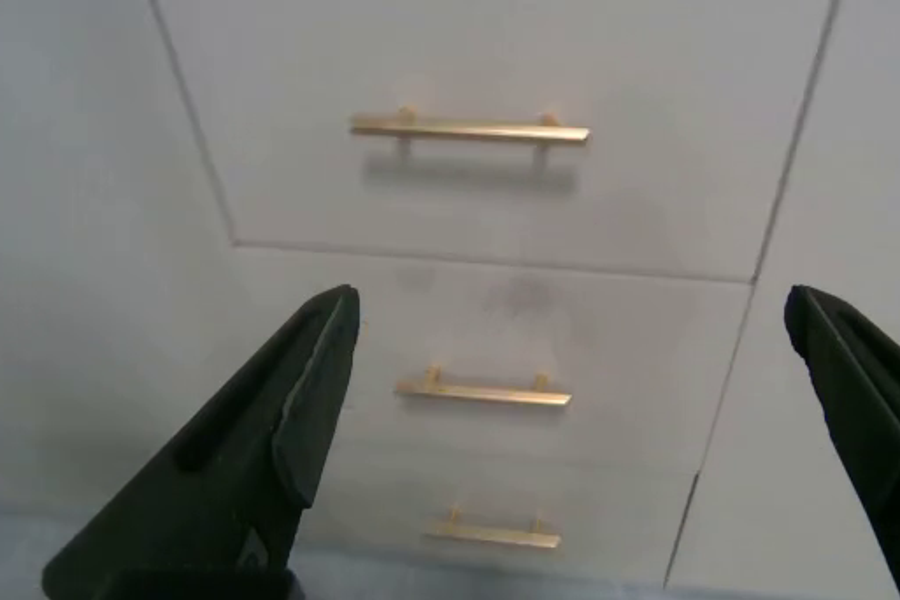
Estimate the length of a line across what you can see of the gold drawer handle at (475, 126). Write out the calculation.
Actual span ≈ 14.5 cm
Endpoints: (351, 122), (588, 131)
Apparent span = sqrt((588 - 351)^2 + (131 - 122)^2) = 237 px
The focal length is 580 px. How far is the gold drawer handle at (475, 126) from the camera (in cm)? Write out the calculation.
Distance from the camera = focal length * actual span / apparent span = 580 * 14.5 / 237 = 35.5 cm
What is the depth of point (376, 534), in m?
0.712
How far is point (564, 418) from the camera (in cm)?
52.3
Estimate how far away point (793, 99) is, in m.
0.323
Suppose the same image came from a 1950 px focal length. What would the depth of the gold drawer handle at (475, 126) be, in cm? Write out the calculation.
Distance from the camera = focal length * actual span / apparent span = 1950 * 14.5 / 237 = 119.3 cm
